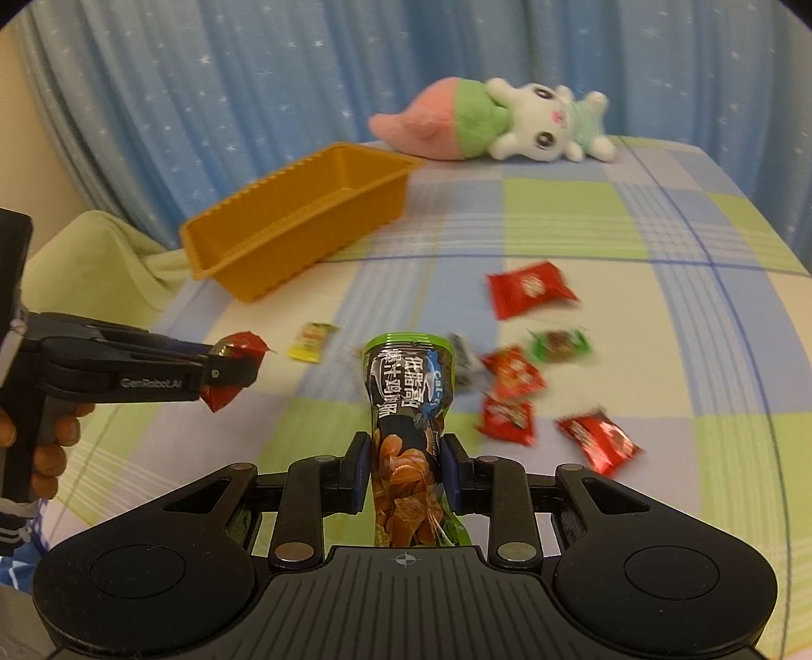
Prompt: Would a computed width ratio of the red square packet at (x=508, y=422) over the plush toy at (x=458, y=118) below one be a mistake?
Response: No

Prompt: Should the robot plan a narrower path for the red square packet at (x=508, y=422) than for the plush toy at (x=458, y=118)?
Response: Yes

Prompt: Reading the photo as a north-up map, which of the red square packet at (x=508, y=422) or the plush toy at (x=458, y=118) would you reach first when walking in from its northern edge?
Response: The plush toy

Prompt: Suppose a sound pulse were emitted from the camera. Which would it hit sooner, the red square packet at (x=508, y=422) or the plush toy at (x=458, y=118)?
Response: The red square packet

